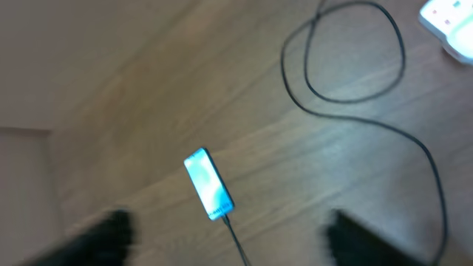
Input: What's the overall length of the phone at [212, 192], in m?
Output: Somewhere around 0.16 m.
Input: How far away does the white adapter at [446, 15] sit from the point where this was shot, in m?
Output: Roughly 0.35 m from the viewpoint.
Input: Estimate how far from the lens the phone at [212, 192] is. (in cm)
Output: It's 56 cm away.
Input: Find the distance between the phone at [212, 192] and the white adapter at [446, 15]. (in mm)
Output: Straight line: 521 mm.
